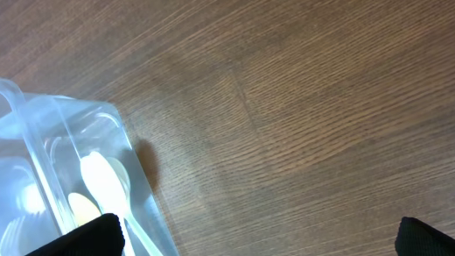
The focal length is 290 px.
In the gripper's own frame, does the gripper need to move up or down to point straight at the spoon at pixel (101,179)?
down
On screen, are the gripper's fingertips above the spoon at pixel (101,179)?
no
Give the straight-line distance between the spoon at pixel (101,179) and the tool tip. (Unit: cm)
approx. 21.7 cm
